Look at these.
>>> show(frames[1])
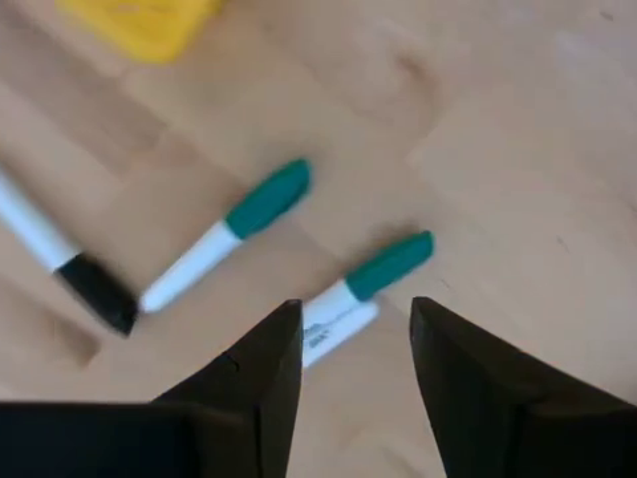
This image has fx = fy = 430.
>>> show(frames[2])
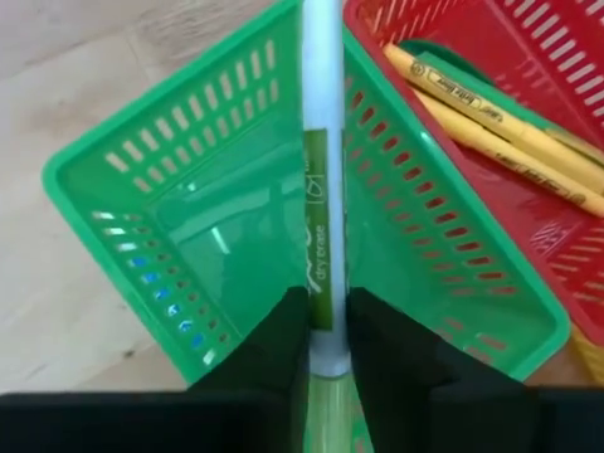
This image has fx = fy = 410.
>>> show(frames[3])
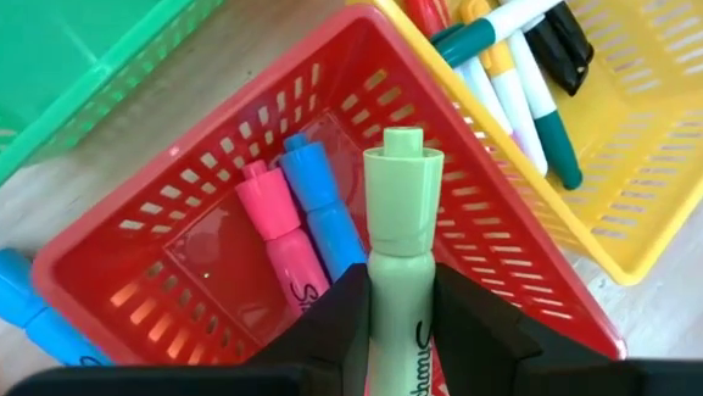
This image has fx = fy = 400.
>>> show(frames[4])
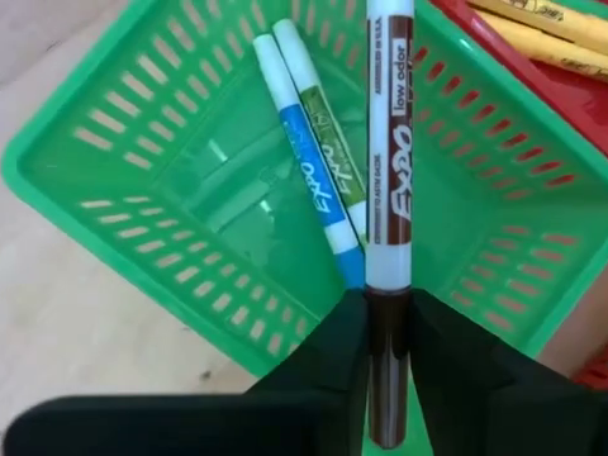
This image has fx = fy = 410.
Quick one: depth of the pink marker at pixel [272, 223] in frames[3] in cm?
~14.7 centimeters
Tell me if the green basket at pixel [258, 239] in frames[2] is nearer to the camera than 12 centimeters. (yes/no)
no
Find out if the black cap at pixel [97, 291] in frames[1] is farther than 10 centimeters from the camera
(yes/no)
yes
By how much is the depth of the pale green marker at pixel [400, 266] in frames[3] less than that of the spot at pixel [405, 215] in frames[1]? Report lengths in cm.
9.7 centimeters
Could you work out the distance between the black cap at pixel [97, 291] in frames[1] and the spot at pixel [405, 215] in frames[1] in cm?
~13.0 centimeters
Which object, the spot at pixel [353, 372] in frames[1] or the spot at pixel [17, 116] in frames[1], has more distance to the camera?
the spot at pixel [353, 372] in frames[1]
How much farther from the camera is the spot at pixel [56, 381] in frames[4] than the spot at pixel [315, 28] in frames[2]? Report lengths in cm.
7.1 centimeters
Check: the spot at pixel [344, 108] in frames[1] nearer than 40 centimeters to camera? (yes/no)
yes
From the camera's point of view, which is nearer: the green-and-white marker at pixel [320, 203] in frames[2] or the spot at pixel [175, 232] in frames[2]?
the green-and-white marker at pixel [320, 203] in frames[2]
